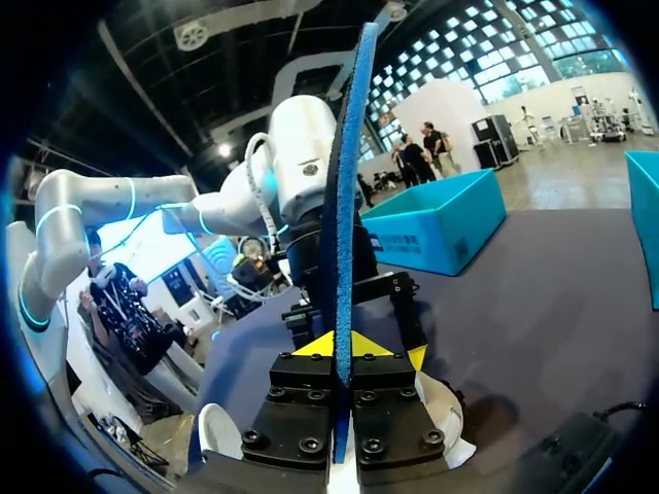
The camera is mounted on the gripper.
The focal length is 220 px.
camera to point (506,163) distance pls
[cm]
Approx. 400.8 cm
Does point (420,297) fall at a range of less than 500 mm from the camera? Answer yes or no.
Yes
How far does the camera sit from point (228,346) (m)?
Approx. 0.588 m
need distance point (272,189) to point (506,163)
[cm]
Approx. 604.3 cm
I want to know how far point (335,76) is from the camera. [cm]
Approx. 479.4 cm
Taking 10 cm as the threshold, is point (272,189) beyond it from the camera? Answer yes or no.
Yes
